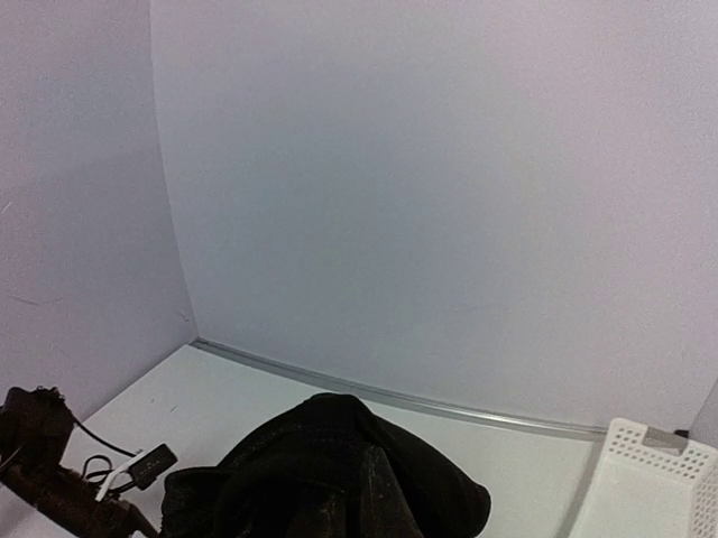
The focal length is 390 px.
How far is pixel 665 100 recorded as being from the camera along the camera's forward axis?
36.9 cm

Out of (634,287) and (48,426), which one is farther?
(634,287)

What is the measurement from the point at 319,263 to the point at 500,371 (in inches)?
15.10

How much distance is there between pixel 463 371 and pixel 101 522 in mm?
601

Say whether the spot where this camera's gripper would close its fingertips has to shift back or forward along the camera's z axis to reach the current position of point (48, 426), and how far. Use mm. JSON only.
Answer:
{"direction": "forward", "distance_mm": 148}

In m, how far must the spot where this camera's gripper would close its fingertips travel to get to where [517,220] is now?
0.516

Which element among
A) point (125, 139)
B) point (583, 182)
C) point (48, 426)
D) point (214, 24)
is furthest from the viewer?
point (125, 139)

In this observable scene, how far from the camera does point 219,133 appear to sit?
703 mm

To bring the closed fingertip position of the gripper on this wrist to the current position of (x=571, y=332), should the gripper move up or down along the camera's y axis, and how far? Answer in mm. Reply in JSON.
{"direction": "down", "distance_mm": 49}

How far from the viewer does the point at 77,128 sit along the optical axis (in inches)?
23.11

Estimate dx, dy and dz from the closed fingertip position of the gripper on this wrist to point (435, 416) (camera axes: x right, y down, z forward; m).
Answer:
(0.150, 0.211, 0.554)

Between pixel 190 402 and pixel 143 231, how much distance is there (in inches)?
15.48

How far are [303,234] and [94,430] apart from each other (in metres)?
0.582

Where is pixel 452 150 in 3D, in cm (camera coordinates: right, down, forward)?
(14.8, -17.6, 53.6)

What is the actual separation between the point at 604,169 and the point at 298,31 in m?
0.523

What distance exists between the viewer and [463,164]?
0.536 m

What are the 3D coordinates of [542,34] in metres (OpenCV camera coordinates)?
(0.261, -0.323, 0.415)

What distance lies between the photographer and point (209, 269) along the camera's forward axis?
2.803 ft

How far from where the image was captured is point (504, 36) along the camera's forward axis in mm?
439

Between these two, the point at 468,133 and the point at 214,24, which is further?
the point at 214,24

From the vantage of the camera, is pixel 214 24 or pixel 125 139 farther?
pixel 125 139

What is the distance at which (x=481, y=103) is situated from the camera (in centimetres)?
49.2

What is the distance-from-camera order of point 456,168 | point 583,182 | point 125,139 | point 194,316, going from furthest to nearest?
point 194,316, point 125,139, point 456,168, point 583,182

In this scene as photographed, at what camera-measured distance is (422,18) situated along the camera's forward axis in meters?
0.475

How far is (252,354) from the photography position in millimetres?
883

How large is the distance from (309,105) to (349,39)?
0.432ft

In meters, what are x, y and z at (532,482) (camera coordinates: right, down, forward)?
(0.276, 0.325, 0.485)
